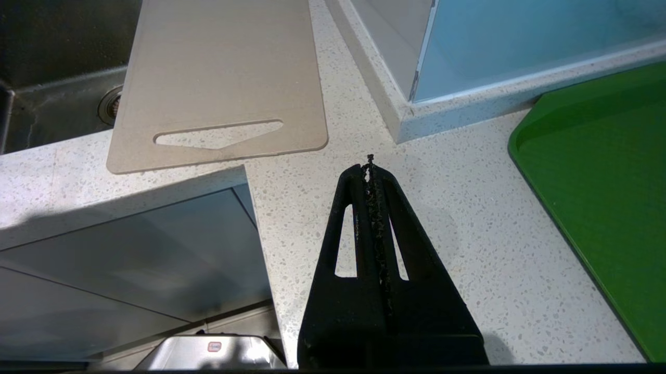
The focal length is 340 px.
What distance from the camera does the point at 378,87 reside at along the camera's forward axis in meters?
0.367

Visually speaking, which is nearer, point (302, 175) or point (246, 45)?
point (302, 175)

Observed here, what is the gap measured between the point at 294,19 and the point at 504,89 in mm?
280

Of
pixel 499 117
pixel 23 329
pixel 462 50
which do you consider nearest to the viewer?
pixel 462 50

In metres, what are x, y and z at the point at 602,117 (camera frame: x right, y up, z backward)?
(0.308, 0.082, -0.378)

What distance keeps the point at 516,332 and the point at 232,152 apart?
1.021 feet

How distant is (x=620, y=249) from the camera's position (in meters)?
0.299

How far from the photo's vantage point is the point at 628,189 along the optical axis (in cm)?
33.1

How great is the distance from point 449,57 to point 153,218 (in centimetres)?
36.8

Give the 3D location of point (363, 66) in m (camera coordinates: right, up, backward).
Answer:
(0.035, 0.143, -0.389)

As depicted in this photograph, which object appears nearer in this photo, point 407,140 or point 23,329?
point 407,140

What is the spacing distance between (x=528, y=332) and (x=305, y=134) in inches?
10.72

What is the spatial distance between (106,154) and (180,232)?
0.133 metres

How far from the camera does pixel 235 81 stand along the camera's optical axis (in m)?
0.398

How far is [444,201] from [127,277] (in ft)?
1.622

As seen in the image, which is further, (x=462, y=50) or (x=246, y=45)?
(x=246, y=45)

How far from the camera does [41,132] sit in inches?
26.11

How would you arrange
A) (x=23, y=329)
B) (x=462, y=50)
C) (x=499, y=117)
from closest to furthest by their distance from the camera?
(x=462, y=50) → (x=499, y=117) → (x=23, y=329)

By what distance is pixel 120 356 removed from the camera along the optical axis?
36.72 inches

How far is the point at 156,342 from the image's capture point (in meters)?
0.941

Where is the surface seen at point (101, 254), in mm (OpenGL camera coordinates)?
(-307, -87, -438)

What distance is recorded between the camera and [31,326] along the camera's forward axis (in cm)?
58.9

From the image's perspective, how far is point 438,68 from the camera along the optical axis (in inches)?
12.23
